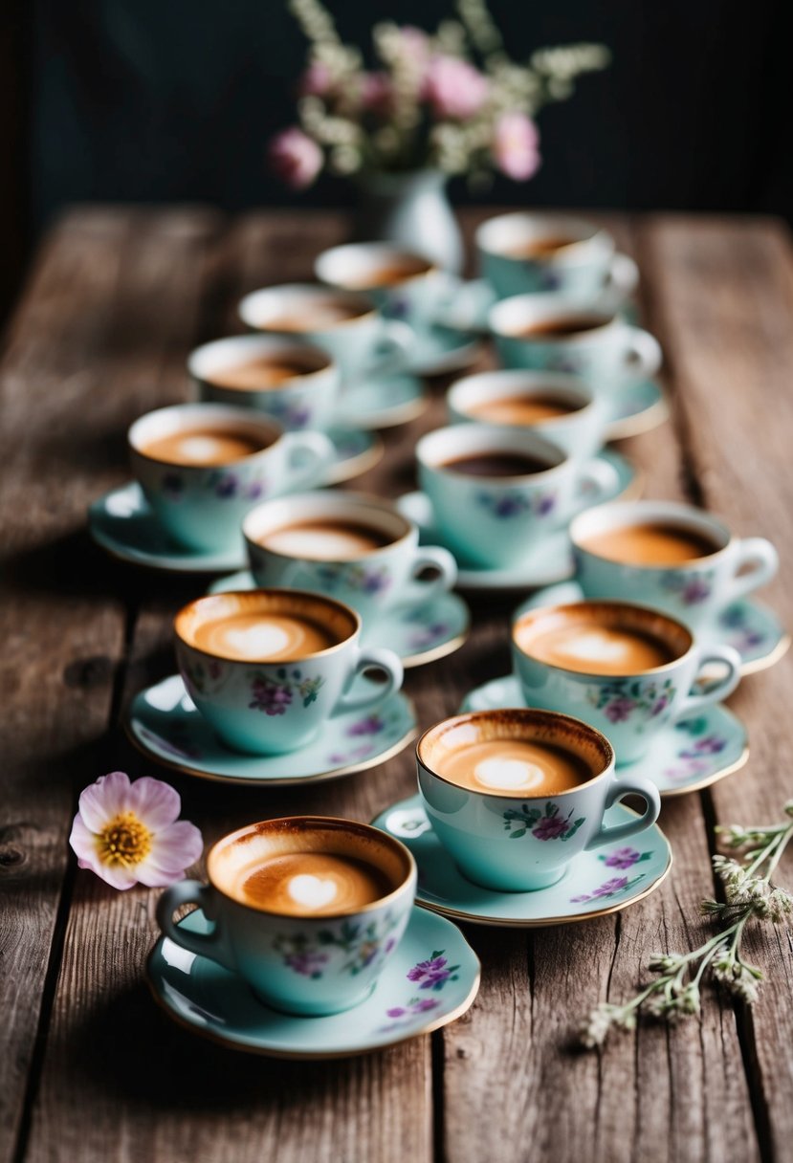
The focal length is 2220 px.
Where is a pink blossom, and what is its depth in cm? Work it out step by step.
Position in the image: (134, 832)
Edge pixels: (79, 807), (195, 860)
Span in pixels = sqrt((195 - 79)**2 + (860 - 807)**2) = 128 px
Actual span ~ 5.4 cm
Depth = focal length * actual span / span in pixels = 2220 * 5.4 / 128 = 93.7 cm
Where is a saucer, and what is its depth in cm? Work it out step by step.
Position in the image: (333, 1032)
Edge pixels: (158, 1004), (476, 987)
Span in pixels = sqrt((476 - 158)**2 + (1004 - 987)**2) = 318 px
Actual span ~ 12.2 cm
Depth = focal length * actual span / span in pixels = 2220 * 12.2 / 318 = 85.2 cm
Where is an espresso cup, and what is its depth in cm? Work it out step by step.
Position in the image: (299, 910)
Edge pixels: (157, 918), (413, 899)
Span in pixels = sqrt((413 - 157)**2 + (918 - 899)**2) = 257 px
Actual span ~ 9.7 cm
Depth = focal length * actual span / span in pixels = 2220 * 9.7 / 257 = 83.8 cm
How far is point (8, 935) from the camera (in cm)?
90.7
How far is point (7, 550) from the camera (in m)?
1.252
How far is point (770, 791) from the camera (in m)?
1.015
